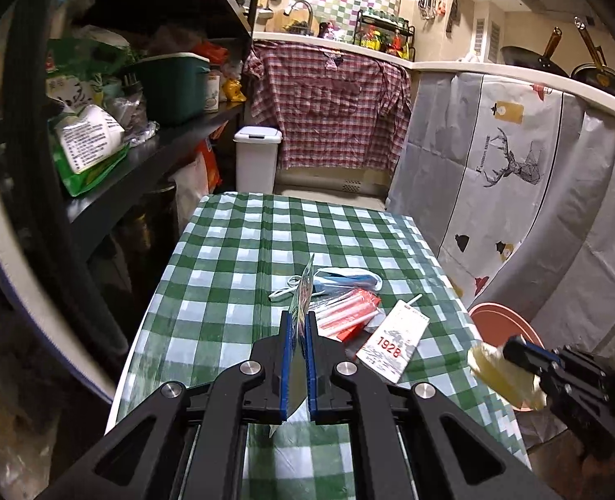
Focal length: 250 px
The red-and-white carton @ [393, 337] is how far from the camera? (in cm)
=> 24.1 cm
Camera distance of the checkered counter @ [224, 275]? (in cm)
=> 34.0 cm
I need to know which of the spot at pixel [176, 242] and the pale yellowish wrapper @ [501, 376] is farther from the camera.
=> the spot at pixel [176, 242]
Find which of the spot at pixel [307, 84] and the spot at pixel [494, 265] lies farther from the camera.
=> the spot at pixel [307, 84]
which is nearer, the spot at pixel [313, 460] or the spot at pixel [207, 247]
=> the spot at pixel [313, 460]
